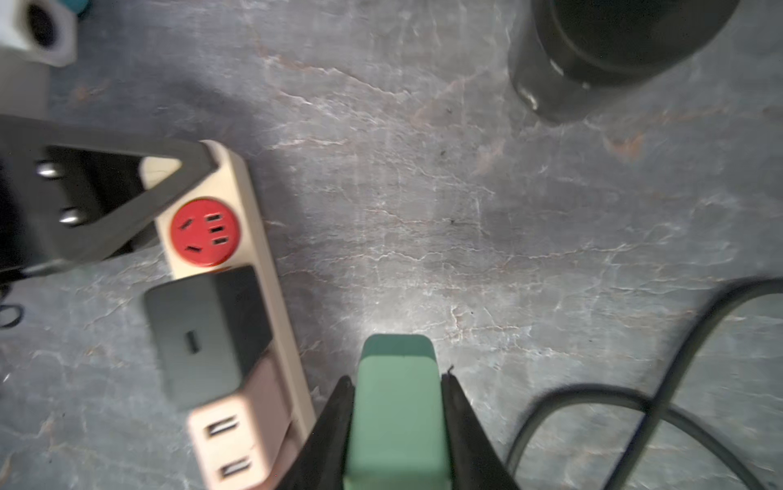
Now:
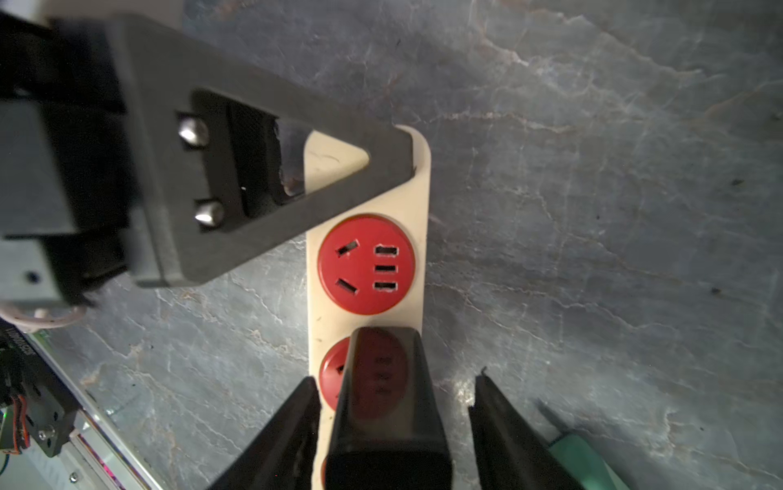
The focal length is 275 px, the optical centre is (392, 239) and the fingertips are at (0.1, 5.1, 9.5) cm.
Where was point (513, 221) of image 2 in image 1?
[330, 210]
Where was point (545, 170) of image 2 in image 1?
[339, 170]
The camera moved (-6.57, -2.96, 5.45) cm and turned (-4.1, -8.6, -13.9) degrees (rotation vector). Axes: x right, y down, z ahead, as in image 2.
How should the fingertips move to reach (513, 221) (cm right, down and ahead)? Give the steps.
Same point in image 1: (330, 210)
Lens distortion: small
Corrected for the turn = (330, 210) rotated by (4.1, 8.6, 13.9) degrees = (382, 182)
Parallax in x = 382 − 513 = -131 px
Pixels from centre = 382 − 392 = -10 px
Depth = (focal length × move right − pixels from centre × move ahead) / parallax = (275 × (-6.57) − (-10) × 5.45) / (-131) = (-1806.75 − (-54.5)) / (-131) = -1752.25 / (-131) = 13.4 cm
Right of the camera = (x − centre x) × depth / focal length = (513 − 392) × 13.4 / 275 = 5.9 cm
Down from the camera = (y − centre y) × depth / focal length = (221 − 239) × 13.4 / 275 = -0.9 cm
From the fingertips = (right, down, depth) − fingertips = (5.9, -0.9, 13.4) − (0.1, 5.1, 9.5) = (5.8, -6.0, 3.9) cm
Is that point where the fingertips would close? no
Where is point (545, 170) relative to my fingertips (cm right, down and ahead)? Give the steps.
Same point in image 1: (339, 170)
Lens distortion: small
Corrected for the turn = (339, 170) rotated by (4.1, 8.6, 13.9) degrees = (400, 144)
Parallax in x = 400 − 545 = -145 px
Pixels from centre = 400 − 392 = 8 px
Depth = (focal length × move right − pixels from centre × move ahead) / parallax = (275 × (-6.57) − 8 × 5.45) / (-145) = (-1806.75 − 43.6) / (-145) = -1850.35 / (-145) = 12.8 cm
Right of the camera ≈ 7.1 cm
Down from the camera ≈ -3.0 cm
From the fingertips = (right, down, depth) − fingertips = (7.1, -3.0, 12.8) − (0.1, 5.1, 9.5) = (7.0, -8.1, 3.3) cm
Is that point where the fingertips would close? no
